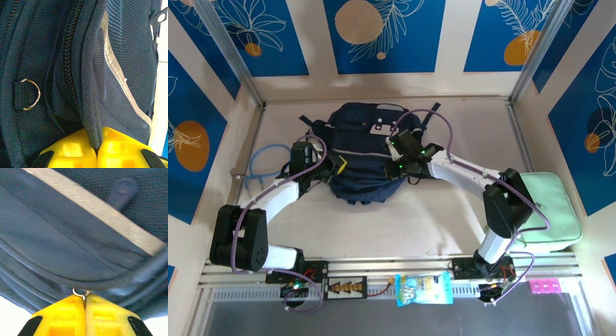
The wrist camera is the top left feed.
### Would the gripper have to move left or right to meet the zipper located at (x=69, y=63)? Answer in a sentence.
Aligning the TCP with the zipper located at (x=69, y=63) requires a shift to the left.

